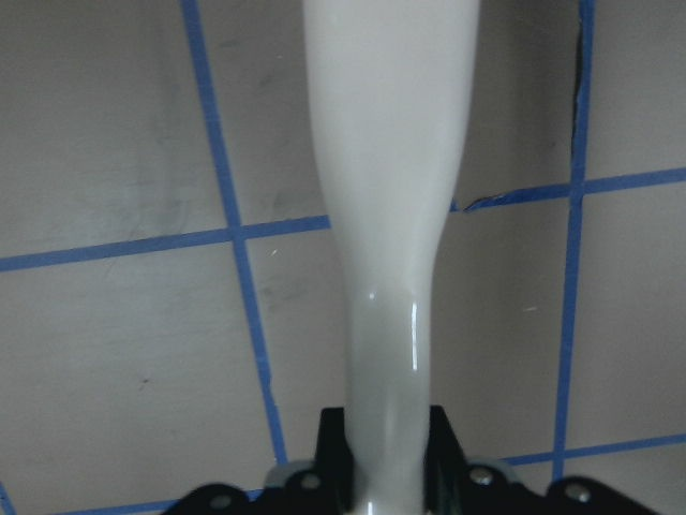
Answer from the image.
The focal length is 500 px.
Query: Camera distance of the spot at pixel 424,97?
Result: roughly 118 mm
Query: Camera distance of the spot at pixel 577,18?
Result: roughly 301 mm
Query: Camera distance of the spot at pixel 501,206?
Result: roughly 345 mm
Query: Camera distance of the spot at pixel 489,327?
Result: roughly 380 mm
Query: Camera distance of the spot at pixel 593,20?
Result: roughly 302 mm
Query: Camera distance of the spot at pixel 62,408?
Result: roughly 391 mm
